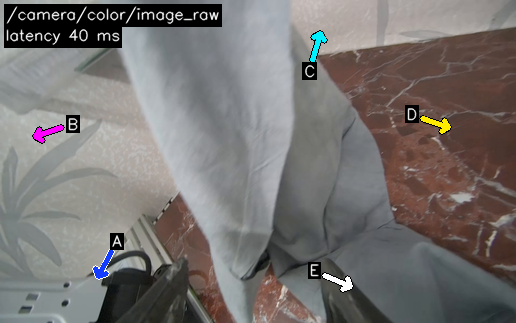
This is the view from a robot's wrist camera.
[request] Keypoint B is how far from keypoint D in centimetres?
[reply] 79.2 cm
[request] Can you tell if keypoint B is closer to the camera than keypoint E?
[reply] No
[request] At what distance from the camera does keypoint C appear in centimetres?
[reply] 59.1 cm
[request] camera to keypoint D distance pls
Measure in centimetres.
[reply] 30.1 cm
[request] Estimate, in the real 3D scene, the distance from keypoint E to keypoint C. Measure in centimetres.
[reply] 70.6 cm
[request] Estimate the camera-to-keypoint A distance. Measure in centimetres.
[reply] 23.6 cm
